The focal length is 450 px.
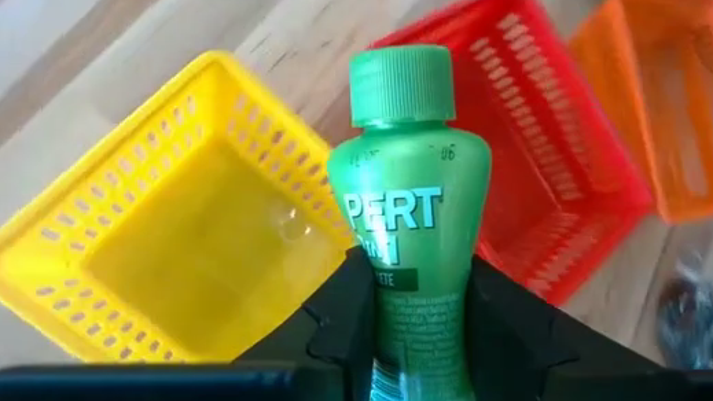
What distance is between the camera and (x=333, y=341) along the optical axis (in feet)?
0.211

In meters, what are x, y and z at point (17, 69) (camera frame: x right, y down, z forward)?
(-0.142, -0.055, 0.191)

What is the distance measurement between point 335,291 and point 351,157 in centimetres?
2.5

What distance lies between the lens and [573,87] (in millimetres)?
225

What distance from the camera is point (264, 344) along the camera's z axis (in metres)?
0.065

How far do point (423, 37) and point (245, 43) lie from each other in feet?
0.292

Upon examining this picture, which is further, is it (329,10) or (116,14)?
(329,10)

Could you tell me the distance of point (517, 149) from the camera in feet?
0.872

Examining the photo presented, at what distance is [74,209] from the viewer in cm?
15.2

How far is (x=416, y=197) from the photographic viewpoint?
0.261 ft

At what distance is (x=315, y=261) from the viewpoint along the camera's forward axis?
0.214 metres

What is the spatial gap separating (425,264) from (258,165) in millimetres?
141

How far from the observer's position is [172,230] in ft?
0.644

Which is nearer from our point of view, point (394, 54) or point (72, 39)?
point (394, 54)

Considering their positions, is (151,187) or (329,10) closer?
(151,187)

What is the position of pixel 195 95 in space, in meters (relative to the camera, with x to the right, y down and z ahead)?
(-0.059, -0.039, 0.167)

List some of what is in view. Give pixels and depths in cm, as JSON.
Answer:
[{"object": "green bottle", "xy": [404, 249], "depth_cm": 8.1}]

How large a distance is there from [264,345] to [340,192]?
0.035m
